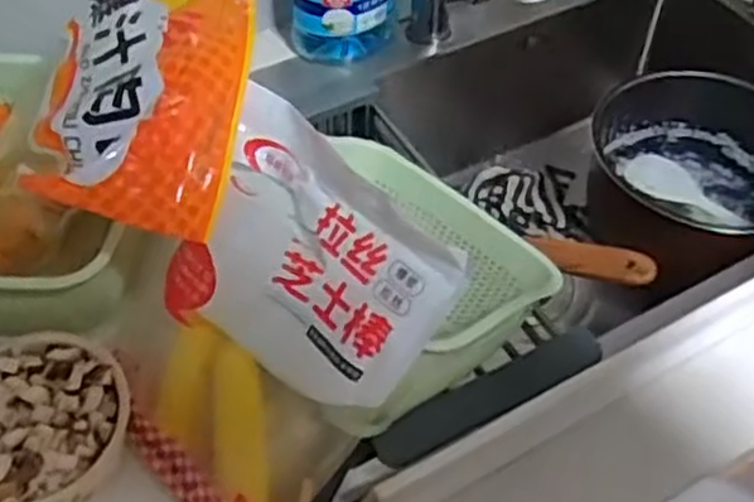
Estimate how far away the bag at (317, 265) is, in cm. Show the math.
Edges: (244, 95), (464, 286)
Physical size ≈ 18.0 cm
Size in pixels = √((464 - 244)² + (286 - 95)²) = 291 px
Focal length ≈ 860 px
Depth = focal length · physical size / size in pixels = 860 · 18.0 / 291 = 53.2 cm
